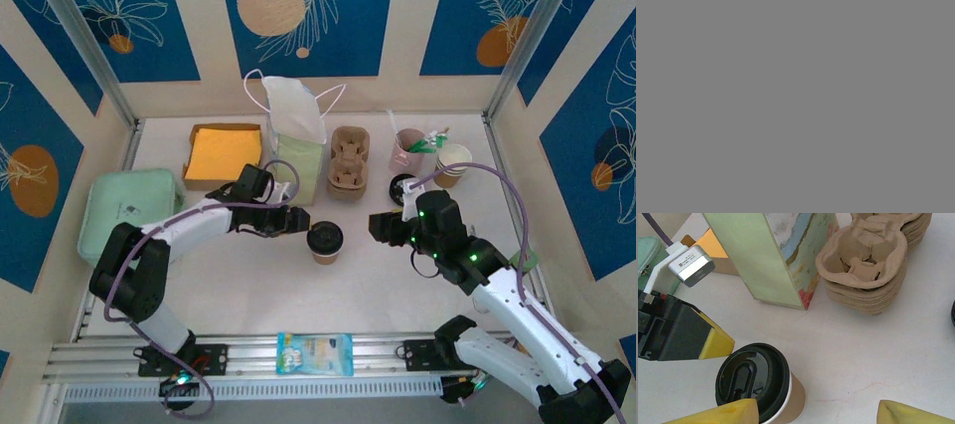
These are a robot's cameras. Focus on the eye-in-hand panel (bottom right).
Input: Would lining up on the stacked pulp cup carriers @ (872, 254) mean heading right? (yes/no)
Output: yes
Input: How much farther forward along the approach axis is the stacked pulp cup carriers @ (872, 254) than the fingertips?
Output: approx. 10.3in
